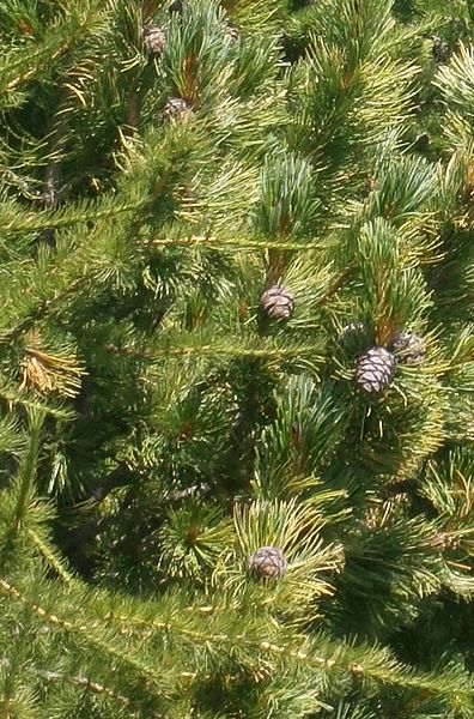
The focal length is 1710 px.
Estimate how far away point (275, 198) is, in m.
2.40
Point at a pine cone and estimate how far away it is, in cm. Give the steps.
Location: (375, 369)
Edge pixels: (365, 391), (384, 348)
Apparent size = sqrt((384 - 365)**2 + (391 - 348)**2) = 47 px
Physical size ~ 6.6 cm
Distance = focal length * physical size / apparent size = 1710 * 6.6 / 47 = 240.1 cm
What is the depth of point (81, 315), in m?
2.42
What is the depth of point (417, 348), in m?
2.43
